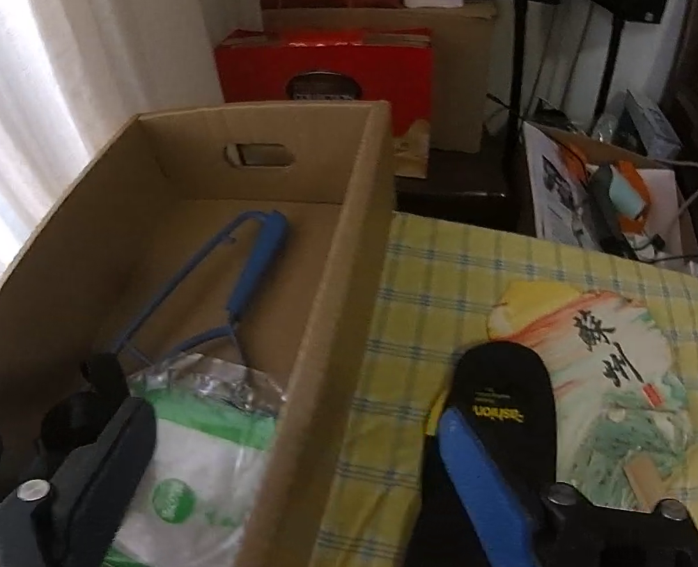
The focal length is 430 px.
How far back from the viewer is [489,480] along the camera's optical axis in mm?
82

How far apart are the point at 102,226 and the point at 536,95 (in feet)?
3.430

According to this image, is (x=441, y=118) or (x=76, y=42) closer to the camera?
(x=76, y=42)

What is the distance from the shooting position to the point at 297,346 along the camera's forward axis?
310 millimetres

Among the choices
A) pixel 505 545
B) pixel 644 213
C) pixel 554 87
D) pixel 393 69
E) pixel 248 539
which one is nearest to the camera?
pixel 505 545

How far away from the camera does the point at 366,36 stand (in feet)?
1.804

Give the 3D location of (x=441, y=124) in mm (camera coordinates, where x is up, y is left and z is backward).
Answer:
(280, -169, -712)

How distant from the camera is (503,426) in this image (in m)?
0.258

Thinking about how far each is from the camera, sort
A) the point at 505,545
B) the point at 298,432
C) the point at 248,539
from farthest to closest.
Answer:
the point at 298,432
the point at 248,539
the point at 505,545

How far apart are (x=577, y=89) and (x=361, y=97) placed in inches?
26.98

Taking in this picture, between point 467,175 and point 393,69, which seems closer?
point 393,69

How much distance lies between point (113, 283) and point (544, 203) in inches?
22.92

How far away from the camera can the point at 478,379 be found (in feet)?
0.921

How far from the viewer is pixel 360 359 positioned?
0.284 meters

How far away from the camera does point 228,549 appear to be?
0.673 feet

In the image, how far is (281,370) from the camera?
0.978 ft

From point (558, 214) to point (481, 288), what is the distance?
1.195ft

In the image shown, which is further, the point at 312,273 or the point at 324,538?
the point at 312,273

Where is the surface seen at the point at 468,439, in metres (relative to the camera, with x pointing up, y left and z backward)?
(-0.037, -0.029, -0.095)

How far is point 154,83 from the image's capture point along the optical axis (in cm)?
42.7

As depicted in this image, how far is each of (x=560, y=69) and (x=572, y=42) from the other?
8.3 cm

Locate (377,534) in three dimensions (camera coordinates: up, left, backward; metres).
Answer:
(-0.152, -0.021, -0.229)

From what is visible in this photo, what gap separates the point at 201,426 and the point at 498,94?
98.4 centimetres
